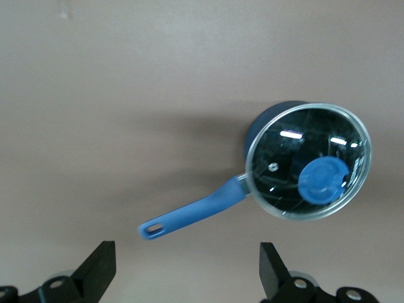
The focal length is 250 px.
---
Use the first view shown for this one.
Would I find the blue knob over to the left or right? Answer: right
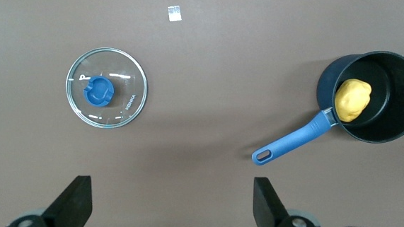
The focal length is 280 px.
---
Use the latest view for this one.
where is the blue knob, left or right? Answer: left
